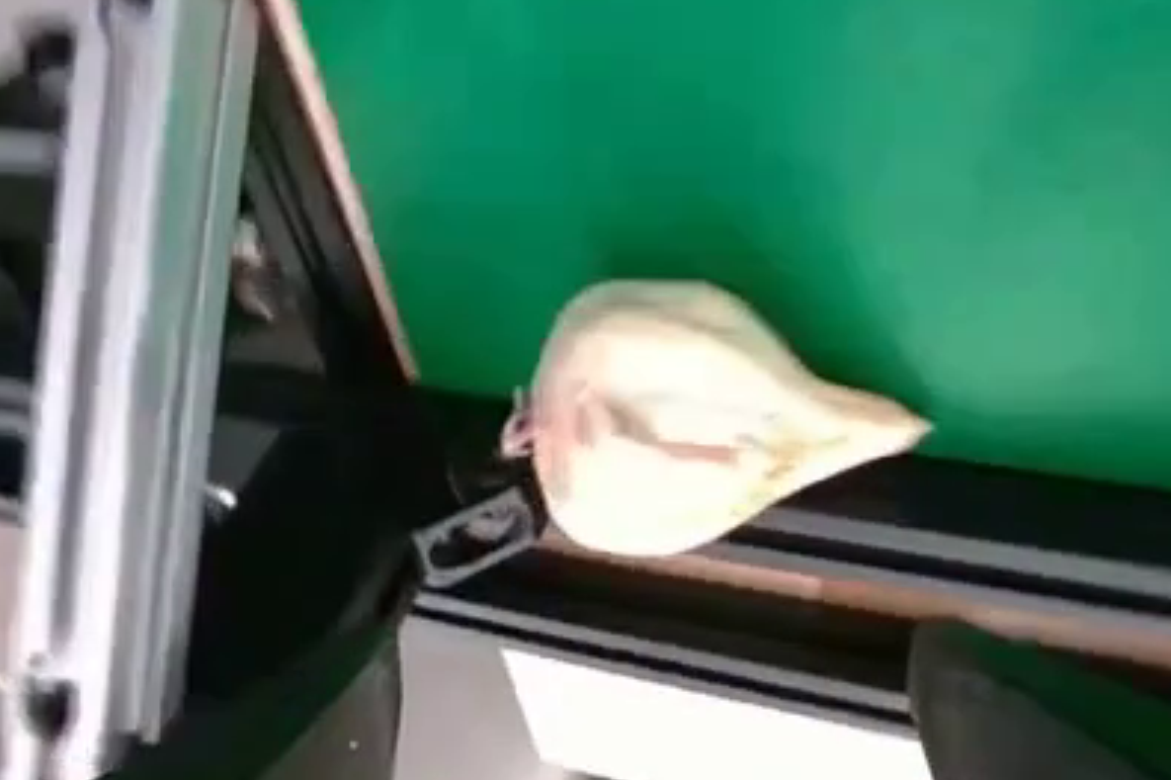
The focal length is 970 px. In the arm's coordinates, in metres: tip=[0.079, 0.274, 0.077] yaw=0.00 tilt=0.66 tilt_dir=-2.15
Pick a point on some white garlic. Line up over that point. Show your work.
White garlic: at (698, 419)
Spot straight below the gripper: (835, 260)
Offset right in the picture ≈ -0.012 m
Offset up in the picture ≈ -0.011 m
Picture right, in the arm's axes = (cos(yaw), sin(yaw)) = (cos(0.00), sin(0.00)) = (1.000, 0.000)
Picture up, in the arm's axes = (-sin(yaw), cos(yaw)) = (0.000, 1.000)
Move = offset right × picture right + offset up × picture up = -0.012 × (1.000, 0.000) + (-0.011) × (0.000, 1.000) = (-0.012, -0.011) m
New position = tip + move = (0.079, 0.274) + (-0.012, -0.011) = (0.067, 0.263) m
Length of the move = √((-0.012)² + (-0.011)²) = 0.016 m
Lined up before the move (within 0.02 m)? 0.016 < 0.02, so yes
